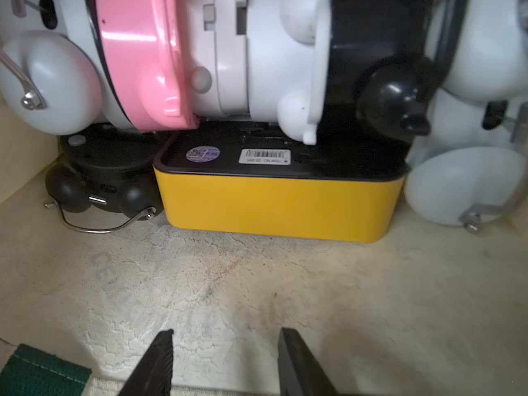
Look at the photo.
The gripper is lined up with the yellow box clock at [276, 200] once it moves 2.3 centimeters to the right and 1.6 centimeters up.
In the left-right direction, the larger black clock at [377, 28] is displaced from the claw by 4.9 centimeters to the right.
The side of the gripper that the small black clock at [102, 174] is on is the left.
To bring the fingertips to the white twin-bell clock at [493, 92], the gripper must move 8.6 centimeters to the right, 7.1 centimeters up and 3.1 centimeters forward.
Your fingertips get to the pink clock at [135, 39] if you move the hand 3.9 centimeters to the left, 8.6 centimeters up and 6.1 centimeters forward.
Judging by the wrist camera, the tool tip reaches alignment with the small black clock at [102, 174] by moving up.
To line up on the larger black clock at [377, 28], the camera view shows the gripper should go up.
